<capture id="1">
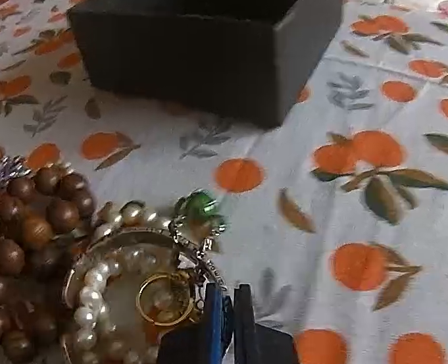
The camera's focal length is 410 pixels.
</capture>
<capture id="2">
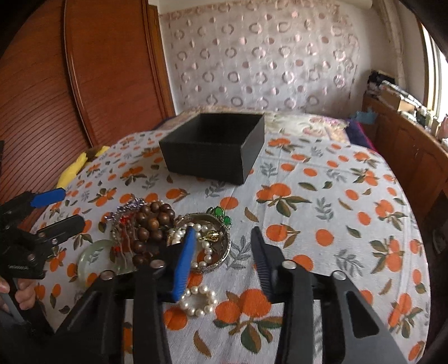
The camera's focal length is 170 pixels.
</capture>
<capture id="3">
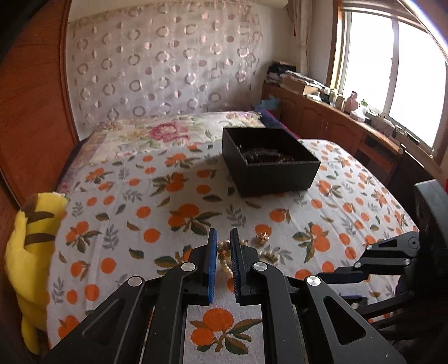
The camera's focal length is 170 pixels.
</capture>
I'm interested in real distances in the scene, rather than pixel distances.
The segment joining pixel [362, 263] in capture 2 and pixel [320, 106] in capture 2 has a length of 209.6 cm.
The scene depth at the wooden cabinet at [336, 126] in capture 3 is 118.0 cm.
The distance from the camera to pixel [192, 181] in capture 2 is 24.4 cm.
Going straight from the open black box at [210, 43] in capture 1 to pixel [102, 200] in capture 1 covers 8.6 cm.
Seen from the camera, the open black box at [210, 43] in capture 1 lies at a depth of 17.5 cm.
